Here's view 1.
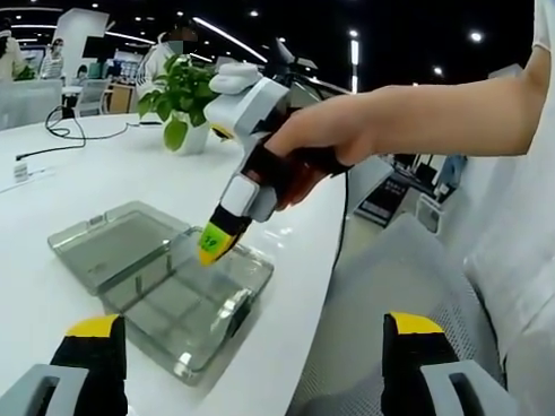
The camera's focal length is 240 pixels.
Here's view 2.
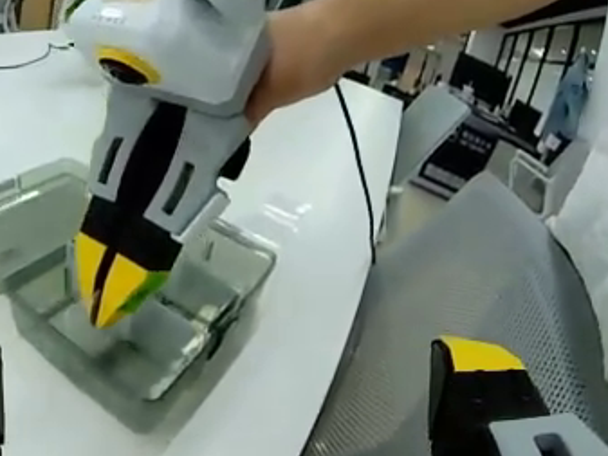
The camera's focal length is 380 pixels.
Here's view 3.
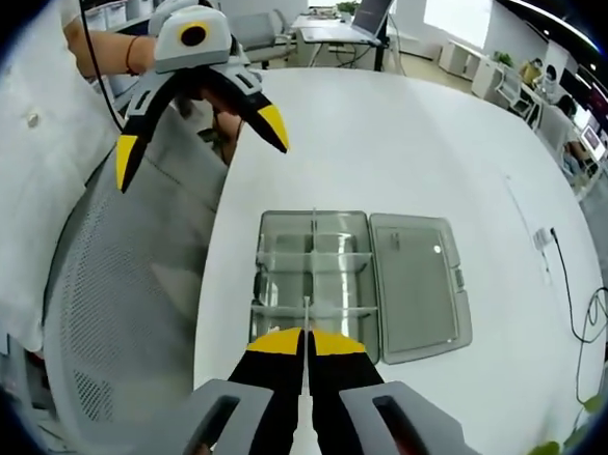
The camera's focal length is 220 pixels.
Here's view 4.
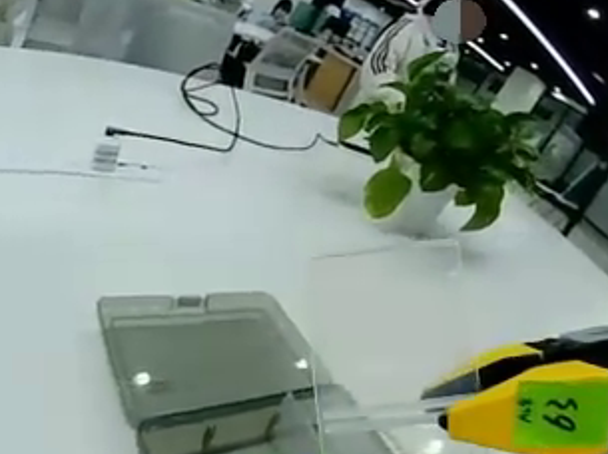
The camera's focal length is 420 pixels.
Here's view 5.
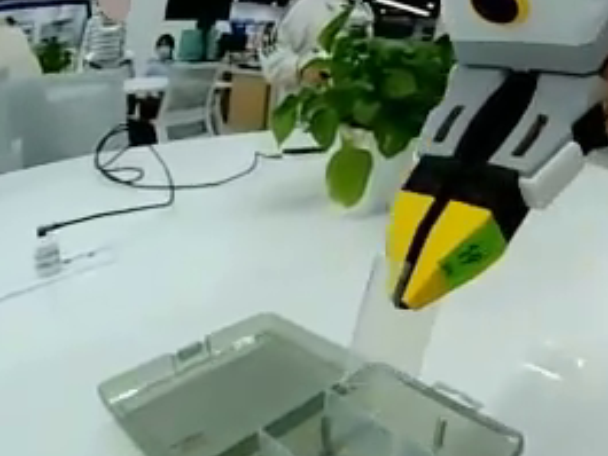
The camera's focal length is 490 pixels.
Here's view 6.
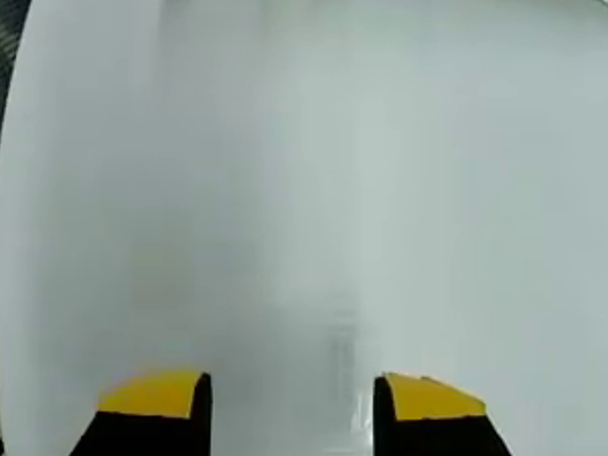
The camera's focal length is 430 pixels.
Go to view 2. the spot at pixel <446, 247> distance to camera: 33.3 centimetres
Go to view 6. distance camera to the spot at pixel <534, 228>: 16.0 centimetres
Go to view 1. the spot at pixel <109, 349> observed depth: 5.8 centimetres
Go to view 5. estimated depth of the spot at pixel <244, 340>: 37.6 centimetres
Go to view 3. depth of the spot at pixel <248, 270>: 25.5 centimetres
